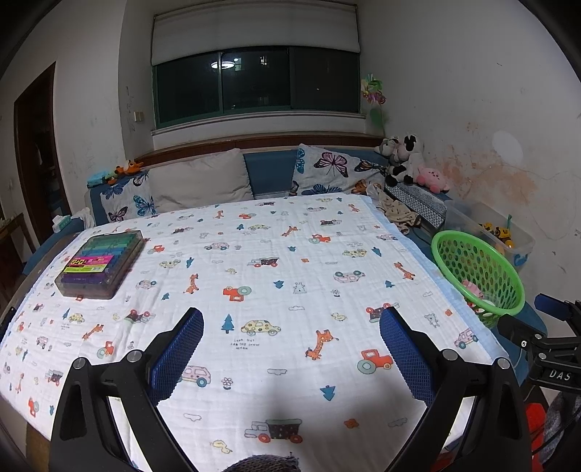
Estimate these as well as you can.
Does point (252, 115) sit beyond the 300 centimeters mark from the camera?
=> No.
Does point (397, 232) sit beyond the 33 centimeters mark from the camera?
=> Yes.
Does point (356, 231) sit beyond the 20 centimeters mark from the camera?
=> Yes.
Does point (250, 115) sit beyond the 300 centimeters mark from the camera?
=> No.
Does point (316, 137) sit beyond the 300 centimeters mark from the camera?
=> No.
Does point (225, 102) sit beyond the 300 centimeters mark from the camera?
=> No.
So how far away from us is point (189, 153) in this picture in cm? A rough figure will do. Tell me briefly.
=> It's 142 centimeters away.
